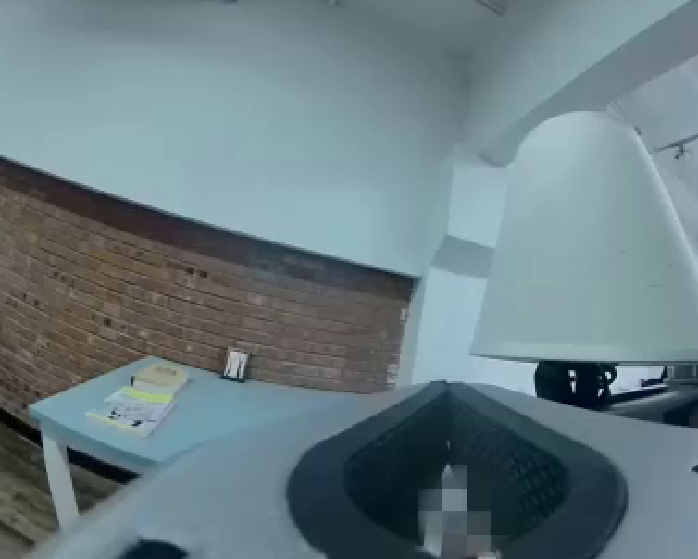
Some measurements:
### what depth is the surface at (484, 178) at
about 137 cm

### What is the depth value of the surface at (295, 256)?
about 153 cm

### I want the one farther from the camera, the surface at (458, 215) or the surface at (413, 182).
the surface at (413, 182)

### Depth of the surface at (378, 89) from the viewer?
about 154 cm

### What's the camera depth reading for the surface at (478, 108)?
about 142 cm

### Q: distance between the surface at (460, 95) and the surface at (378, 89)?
about 64 cm

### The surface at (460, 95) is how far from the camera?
about 164 cm

